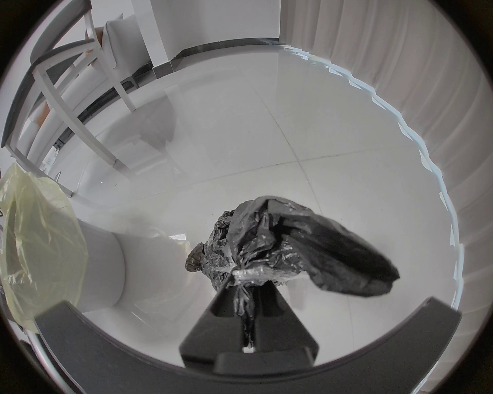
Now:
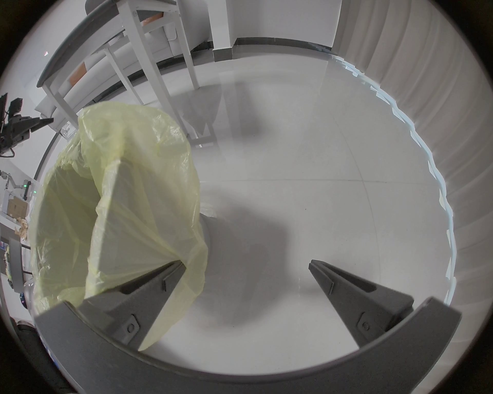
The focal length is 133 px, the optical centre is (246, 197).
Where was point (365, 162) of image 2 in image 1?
[301, 137]
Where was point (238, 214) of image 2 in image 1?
[143, 231]
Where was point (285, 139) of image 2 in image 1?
[195, 139]
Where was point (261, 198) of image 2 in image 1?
[162, 210]
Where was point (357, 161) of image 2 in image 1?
[289, 139]
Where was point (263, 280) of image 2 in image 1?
[170, 300]
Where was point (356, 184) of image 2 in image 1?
[286, 167]
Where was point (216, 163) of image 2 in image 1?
[131, 182]
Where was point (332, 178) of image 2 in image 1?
[248, 168]
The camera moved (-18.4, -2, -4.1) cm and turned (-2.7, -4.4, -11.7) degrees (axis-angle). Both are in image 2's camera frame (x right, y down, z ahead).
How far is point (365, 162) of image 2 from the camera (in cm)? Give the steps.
Same point in image 1: (301, 137)
Lens distortion: too large to triangulate
Estimated depth ≈ 32.2 cm
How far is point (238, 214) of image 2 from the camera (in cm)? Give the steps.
Same point in image 1: (143, 231)
Lens distortion: too large to triangulate
Estimated depth ≈ 28.5 cm
